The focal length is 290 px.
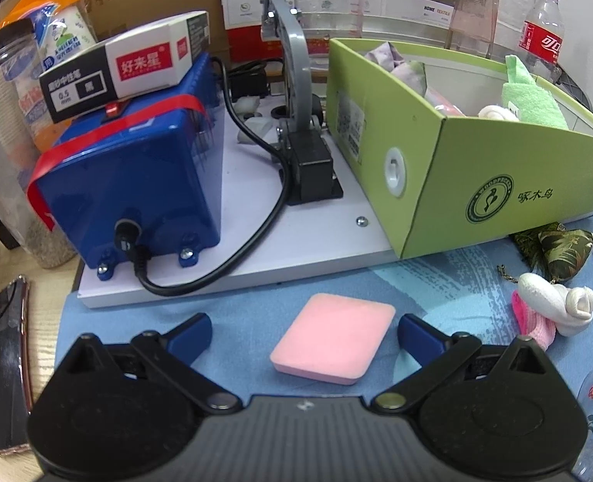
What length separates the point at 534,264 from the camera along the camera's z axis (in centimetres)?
16.4

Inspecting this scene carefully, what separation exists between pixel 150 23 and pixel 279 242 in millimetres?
178

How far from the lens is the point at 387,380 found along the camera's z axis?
0.130m

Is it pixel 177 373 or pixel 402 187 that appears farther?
pixel 402 187

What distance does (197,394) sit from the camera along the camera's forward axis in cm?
6.1

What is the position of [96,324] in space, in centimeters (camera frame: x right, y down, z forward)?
(-13.2, 5.4, 15.0)

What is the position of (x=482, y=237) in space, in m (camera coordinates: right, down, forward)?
(0.122, -0.003, 0.160)

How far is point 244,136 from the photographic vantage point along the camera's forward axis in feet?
0.779

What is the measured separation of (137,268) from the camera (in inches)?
5.88

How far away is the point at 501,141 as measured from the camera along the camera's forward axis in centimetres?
10.2

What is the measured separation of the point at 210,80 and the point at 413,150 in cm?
17.3

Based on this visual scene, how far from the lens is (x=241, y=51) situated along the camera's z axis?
324 millimetres

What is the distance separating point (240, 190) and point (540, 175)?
20.3cm

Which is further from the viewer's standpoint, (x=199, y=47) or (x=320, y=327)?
(x=199, y=47)

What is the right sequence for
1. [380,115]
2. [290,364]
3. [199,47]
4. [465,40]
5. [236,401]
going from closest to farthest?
[236,401] < [290,364] < [380,115] < [199,47] < [465,40]

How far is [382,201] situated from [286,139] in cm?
8.8

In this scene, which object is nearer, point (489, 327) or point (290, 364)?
point (290, 364)

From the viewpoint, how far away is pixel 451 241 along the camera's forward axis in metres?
0.154

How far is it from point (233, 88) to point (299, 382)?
31.3cm

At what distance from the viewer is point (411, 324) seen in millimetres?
121

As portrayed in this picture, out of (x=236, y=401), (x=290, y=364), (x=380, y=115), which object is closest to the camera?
(x=236, y=401)

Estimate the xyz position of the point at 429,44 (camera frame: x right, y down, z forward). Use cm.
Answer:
(16.1, -24.6, 26.8)

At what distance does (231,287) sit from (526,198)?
194 mm
